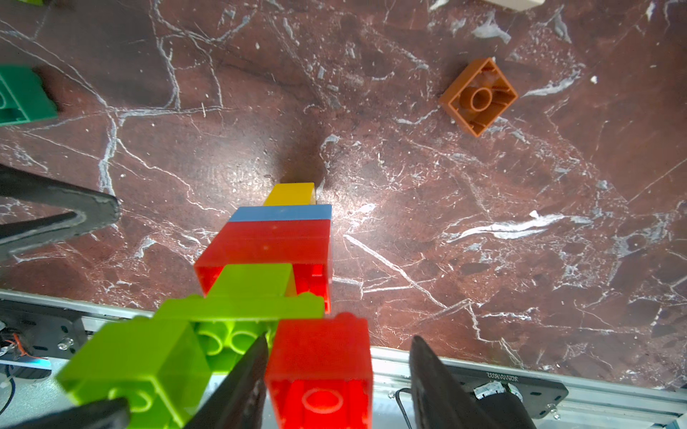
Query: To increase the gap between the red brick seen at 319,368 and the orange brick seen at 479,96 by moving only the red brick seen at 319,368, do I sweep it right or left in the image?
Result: Left
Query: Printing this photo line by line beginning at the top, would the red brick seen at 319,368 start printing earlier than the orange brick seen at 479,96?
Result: No
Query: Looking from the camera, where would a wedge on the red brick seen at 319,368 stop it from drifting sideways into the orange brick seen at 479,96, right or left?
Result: Right
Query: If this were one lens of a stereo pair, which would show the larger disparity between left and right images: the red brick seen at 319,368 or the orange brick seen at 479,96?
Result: The red brick
